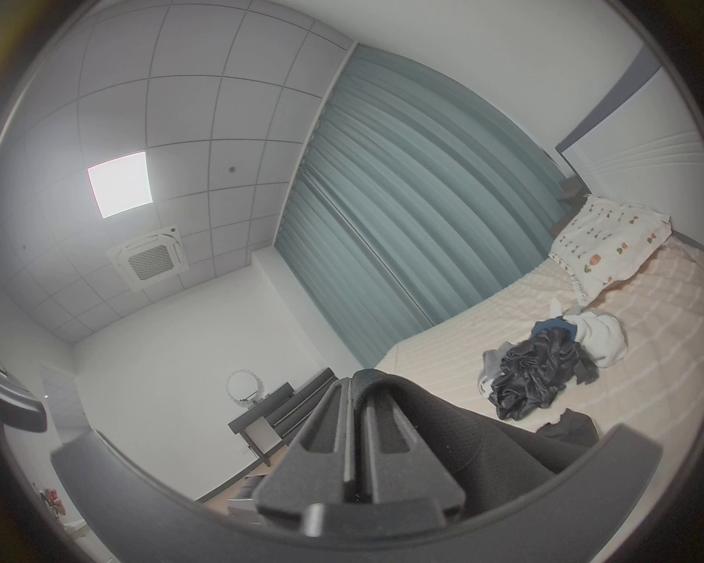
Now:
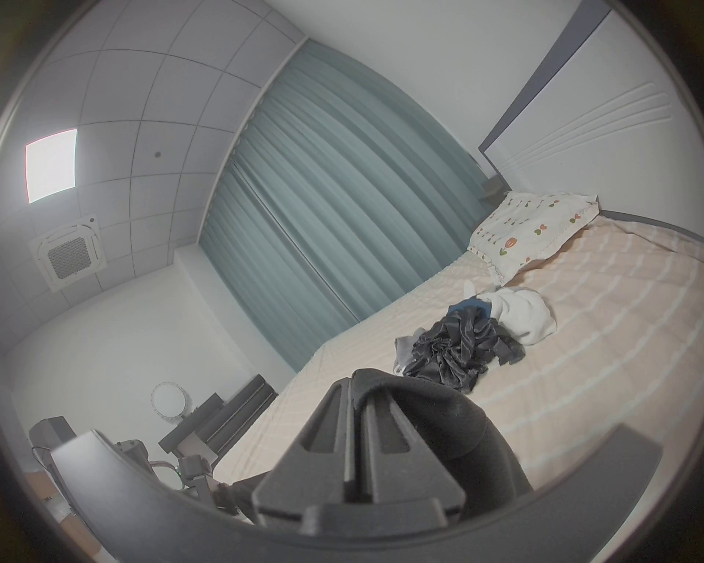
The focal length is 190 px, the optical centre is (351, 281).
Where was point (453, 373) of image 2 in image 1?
[537, 388]
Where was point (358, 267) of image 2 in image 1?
[434, 270]
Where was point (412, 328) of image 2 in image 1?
[494, 338]
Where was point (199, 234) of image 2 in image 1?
[275, 237]
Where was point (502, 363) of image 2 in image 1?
[578, 382]
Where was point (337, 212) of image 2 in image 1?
[412, 215]
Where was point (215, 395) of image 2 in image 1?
[286, 384]
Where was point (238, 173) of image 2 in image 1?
[310, 181]
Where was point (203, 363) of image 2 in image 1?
[277, 355]
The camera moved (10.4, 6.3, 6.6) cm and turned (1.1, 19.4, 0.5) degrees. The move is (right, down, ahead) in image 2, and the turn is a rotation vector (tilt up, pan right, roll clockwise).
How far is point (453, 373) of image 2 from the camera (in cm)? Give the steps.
Match in image 1: (537, 388)
Lens distortion: too large to triangulate
Depth by eye ≈ 37.2 cm
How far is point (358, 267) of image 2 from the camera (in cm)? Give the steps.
Match in image 1: (434, 270)
Lens distortion: small
With the camera's turn undone = (434, 270) rotated by (-1.1, -19.4, -0.5) degrees = (365, 274)
Parallax in x = 365 - 358 = 7 px, too small to triangulate
Depth by eye ≈ 178.0 cm
